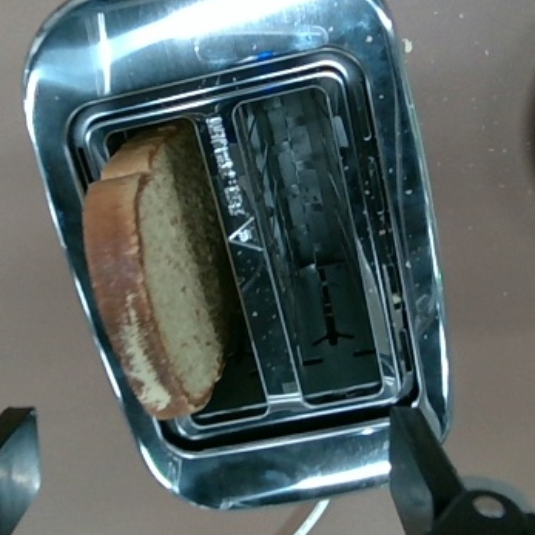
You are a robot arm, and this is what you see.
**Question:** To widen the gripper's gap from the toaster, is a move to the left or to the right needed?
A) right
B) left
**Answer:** B

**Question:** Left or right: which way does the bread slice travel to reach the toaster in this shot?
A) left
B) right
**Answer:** B

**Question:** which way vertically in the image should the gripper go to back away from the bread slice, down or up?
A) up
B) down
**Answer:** B

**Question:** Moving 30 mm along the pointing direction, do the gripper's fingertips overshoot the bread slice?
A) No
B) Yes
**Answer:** A

